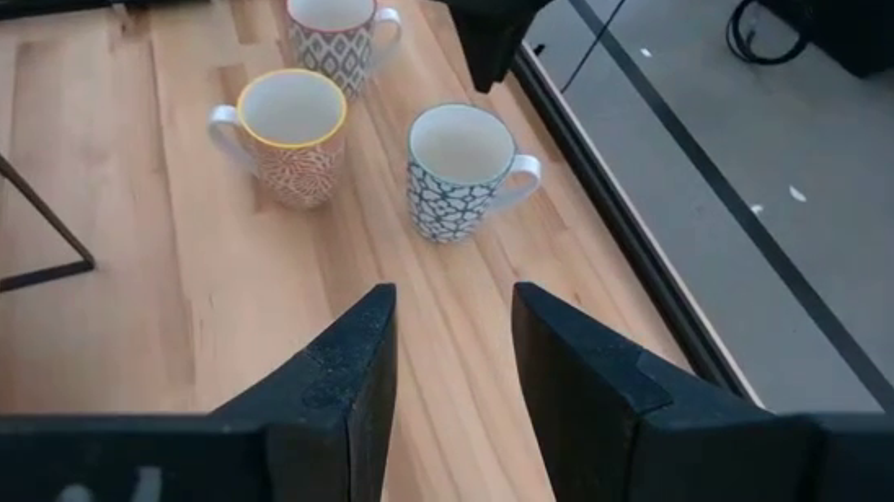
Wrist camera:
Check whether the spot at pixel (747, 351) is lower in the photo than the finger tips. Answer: yes
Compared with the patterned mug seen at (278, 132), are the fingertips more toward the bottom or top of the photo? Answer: bottom
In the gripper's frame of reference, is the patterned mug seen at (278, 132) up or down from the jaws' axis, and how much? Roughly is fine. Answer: 4cm down
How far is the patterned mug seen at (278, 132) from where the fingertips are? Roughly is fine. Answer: 37cm
